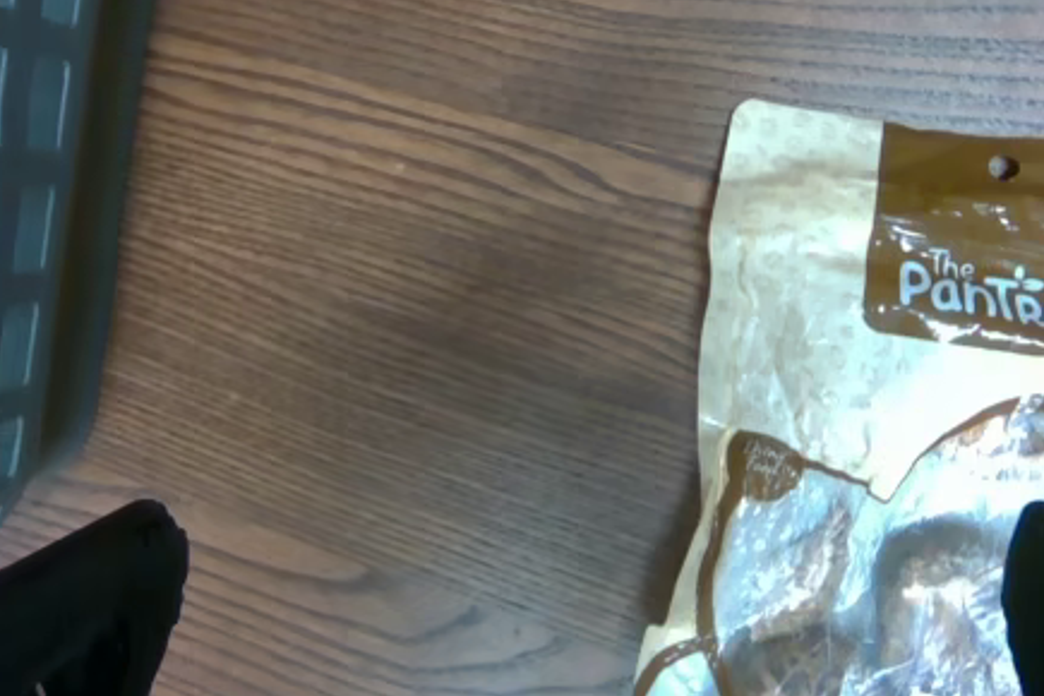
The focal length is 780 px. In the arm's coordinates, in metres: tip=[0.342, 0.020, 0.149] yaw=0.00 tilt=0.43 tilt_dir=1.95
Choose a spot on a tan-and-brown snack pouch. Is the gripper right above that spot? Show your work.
Tan-and-brown snack pouch: at (1002, 296)
Going straight down, the gripper lands at: (660, 349)
Offset right in the picture: about 0.094 m
Offset up in the picture: about 0.021 m
Picture right, in the arm's axes = (cos(yaw), sin(yaw)) = (cos(0.00), sin(0.00)) = (1.000, 0.000)
Picture up, in the arm's axes = (-sin(yaw), cos(yaw)) = (0.000, 1.000)
Move = offset right * picture right + offset up * picture up = 0.094 * (1.000, 0.000) + 0.021 * (0.000, 1.000) = (0.094, 0.021) m
New position = tip + move = (0.342, 0.020) + (0.094, 0.021) = (0.436, 0.041) m
Distance to move = sqrt(0.094^2 + 0.021^2) = 0.096 m
Lined up (within 0.02 m)? 0.096 >= 0.02, so no
